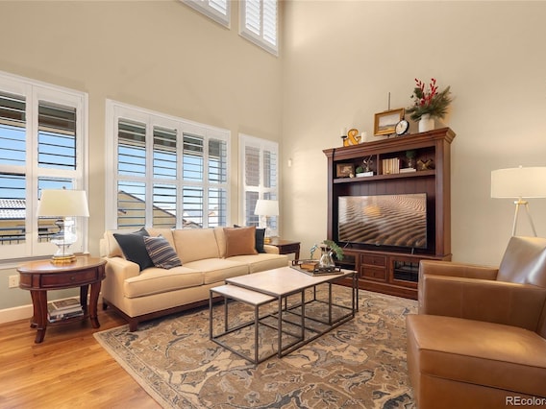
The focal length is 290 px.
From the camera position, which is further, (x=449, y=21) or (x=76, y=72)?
(x=449, y=21)

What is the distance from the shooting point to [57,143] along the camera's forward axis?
3.03 meters

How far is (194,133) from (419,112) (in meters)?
3.12

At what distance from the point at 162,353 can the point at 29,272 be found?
1.28 metres

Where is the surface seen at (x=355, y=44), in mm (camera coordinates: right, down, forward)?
(1325, -2598, 4806)

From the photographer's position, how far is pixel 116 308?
280 cm

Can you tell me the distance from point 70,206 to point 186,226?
5.81 feet

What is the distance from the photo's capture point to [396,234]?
4.05m

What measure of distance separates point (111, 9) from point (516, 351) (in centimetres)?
481

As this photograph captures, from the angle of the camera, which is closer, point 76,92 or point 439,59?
point 76,92

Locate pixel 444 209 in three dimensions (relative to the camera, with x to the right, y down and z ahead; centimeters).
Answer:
(208, 6, 365)

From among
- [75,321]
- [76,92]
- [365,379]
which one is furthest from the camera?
[76,92]

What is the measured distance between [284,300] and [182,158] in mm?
2409

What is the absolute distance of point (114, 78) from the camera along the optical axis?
11.4ft

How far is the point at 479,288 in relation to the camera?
1882 millimetres

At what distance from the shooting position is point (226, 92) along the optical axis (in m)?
4.76

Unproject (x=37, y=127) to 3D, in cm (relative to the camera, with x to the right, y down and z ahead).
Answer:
(-242, -79, 288)

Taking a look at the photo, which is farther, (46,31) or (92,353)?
(46,31)

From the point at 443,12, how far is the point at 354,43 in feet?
4.12

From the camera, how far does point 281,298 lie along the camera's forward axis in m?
2.14

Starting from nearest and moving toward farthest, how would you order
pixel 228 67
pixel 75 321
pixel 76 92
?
pixel 75 321
pixel 76 92
pixel 228 67

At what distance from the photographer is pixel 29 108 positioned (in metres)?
2.84

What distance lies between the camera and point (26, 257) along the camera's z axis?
2.82 meters
